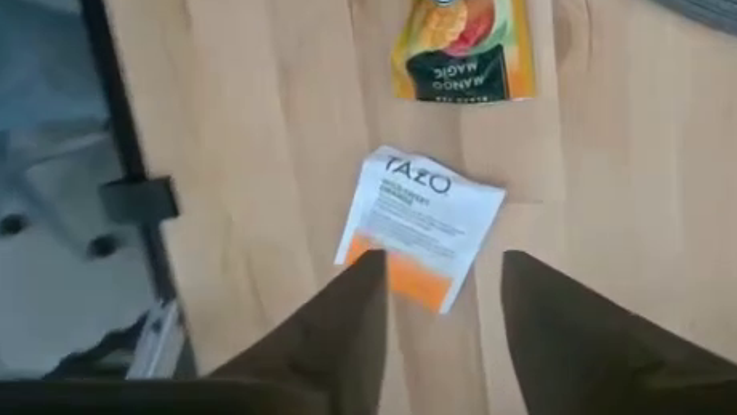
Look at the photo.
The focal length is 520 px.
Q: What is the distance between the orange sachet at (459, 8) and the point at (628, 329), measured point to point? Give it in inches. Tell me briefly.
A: 6.7 in or so.
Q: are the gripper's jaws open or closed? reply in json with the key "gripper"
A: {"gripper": "open"}
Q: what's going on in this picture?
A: a dark two-fingered gripper is over a light wooden table with a white and orange tazo tea packet and a colorful mango magic tea packet on it.
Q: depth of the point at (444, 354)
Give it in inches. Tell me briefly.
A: About 10.9 in from the camera.
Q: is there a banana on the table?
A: no, there isn't
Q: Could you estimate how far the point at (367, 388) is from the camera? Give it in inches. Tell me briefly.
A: That's 3.1 in.
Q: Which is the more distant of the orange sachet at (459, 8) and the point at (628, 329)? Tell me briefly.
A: The orange sachet at (459, 8) is more distant.
